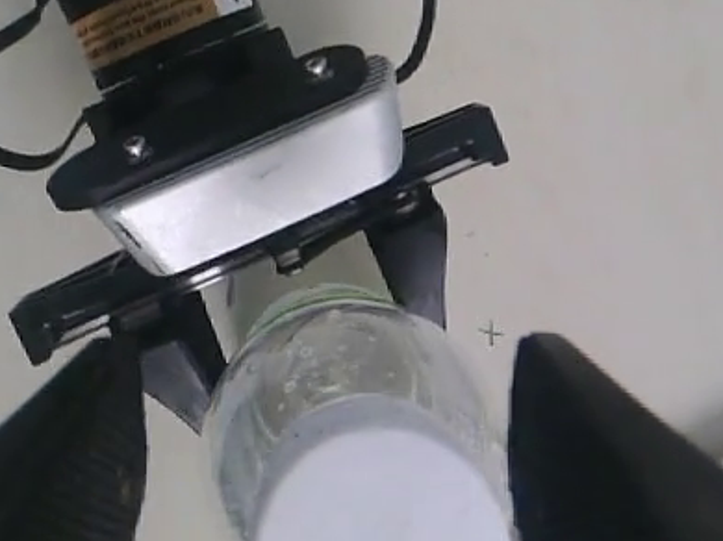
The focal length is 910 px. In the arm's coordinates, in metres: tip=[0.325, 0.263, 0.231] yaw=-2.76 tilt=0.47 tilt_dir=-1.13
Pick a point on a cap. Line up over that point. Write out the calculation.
Cap: at (377, 528)
Spot straight below the gripper: (330, 358)
Offset right in the picture ≈ 0.007 m
Offset up in the picture ≈ -0.020 m
Picture right, in the arm's axes = (cos(yaw), sin(yaw)) = (cos(-2.76), sin(-2.76)) = (-0.928, -0.372)
Picture up, in the arm's axes = (-sin(yaw), cos(yaw)) = (0.372, -0.928)
Move = offset right * picture right + offset up * picture up = 0.007 * (-0.928, -0.372) + (-0.020) * (0.372, -0.928) = (-0.014, 0.016) m
New position = tip + move = (0.325, 0.263) + (-0.014, 0.016) = (0.311, 0.279) m
Distance to move = sqrt((-0.014)^2 + 0.016^2) = 0.021 m
Lined up before moving (within 0.02 m)? 0.021 >= 0.02, so no
